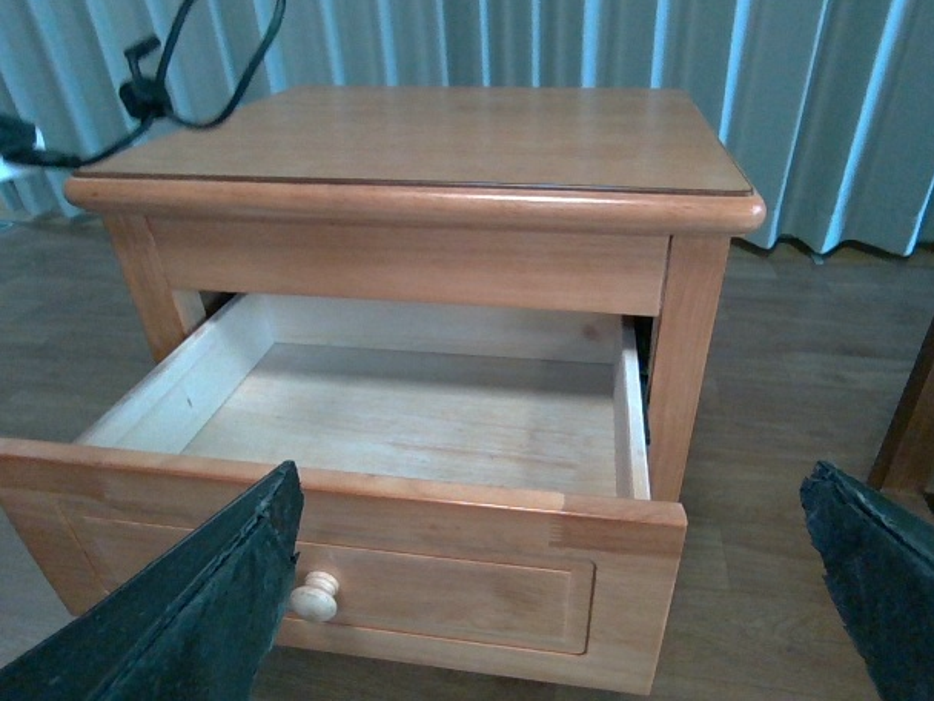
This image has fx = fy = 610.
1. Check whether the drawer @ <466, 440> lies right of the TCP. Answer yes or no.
no
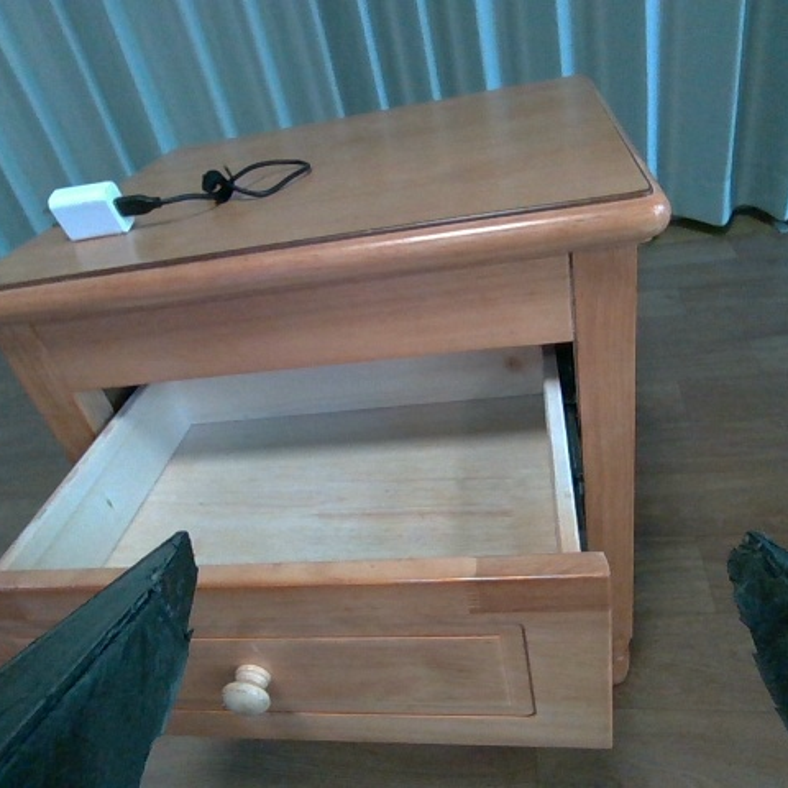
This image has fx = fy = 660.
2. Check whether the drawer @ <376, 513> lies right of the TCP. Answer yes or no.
no
